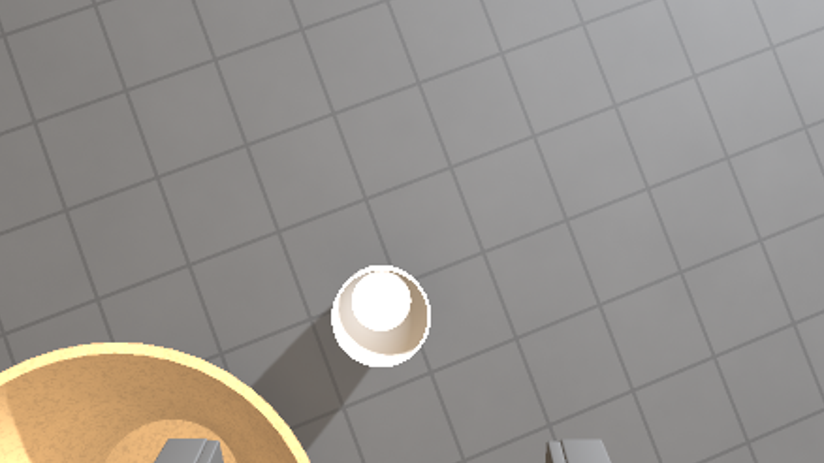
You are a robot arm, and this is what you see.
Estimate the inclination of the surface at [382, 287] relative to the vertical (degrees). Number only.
90

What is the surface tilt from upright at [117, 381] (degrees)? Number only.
36

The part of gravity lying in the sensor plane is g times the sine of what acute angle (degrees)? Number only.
3

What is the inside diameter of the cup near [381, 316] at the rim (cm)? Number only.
4.5

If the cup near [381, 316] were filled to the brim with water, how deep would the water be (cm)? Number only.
6.0

